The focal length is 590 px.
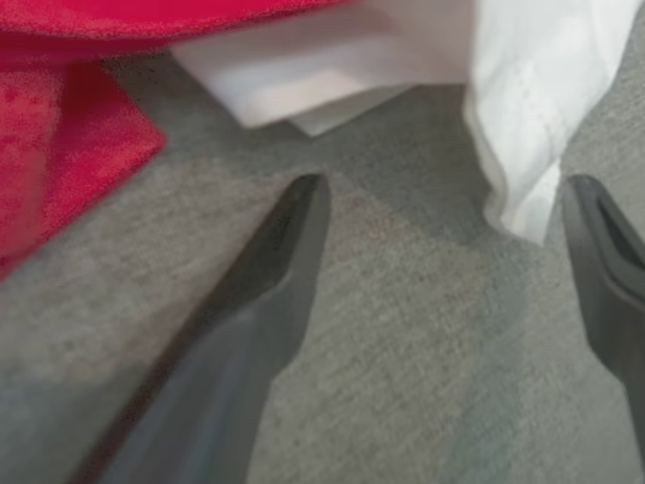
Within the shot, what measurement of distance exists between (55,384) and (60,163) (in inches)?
1.13

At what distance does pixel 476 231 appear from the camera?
11.0 cm

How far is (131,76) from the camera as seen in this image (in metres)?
0.092

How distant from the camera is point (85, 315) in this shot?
0.276ft

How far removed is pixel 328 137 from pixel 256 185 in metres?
0.015

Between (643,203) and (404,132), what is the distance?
6.7cm

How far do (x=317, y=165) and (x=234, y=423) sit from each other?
0.043m

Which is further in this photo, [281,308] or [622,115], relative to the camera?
[622,115]

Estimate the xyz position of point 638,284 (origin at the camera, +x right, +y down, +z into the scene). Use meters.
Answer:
(0.042, 0.006, 0.074)

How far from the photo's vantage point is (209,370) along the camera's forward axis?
75mm

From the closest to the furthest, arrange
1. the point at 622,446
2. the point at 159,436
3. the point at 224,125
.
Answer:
the point at 159,436, the point at 224,125, the point at 622,446

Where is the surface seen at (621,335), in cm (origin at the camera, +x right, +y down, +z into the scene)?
(4.0, 1.3, 7.5)

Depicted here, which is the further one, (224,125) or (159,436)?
(224,125)

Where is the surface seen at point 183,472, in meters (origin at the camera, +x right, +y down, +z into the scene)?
(-0.014, 0.024, 0.068)

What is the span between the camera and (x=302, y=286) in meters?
0.090

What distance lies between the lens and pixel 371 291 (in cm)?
10.1

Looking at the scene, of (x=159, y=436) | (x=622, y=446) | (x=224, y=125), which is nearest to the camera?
(x=159, y=436)

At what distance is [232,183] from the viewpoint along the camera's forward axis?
94 mm

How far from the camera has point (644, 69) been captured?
13.4 centimetres

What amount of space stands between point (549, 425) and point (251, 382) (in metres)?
0.068

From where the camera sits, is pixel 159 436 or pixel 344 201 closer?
pixel 159 436

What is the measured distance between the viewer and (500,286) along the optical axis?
11.2 cm

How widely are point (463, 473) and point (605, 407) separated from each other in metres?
0.040
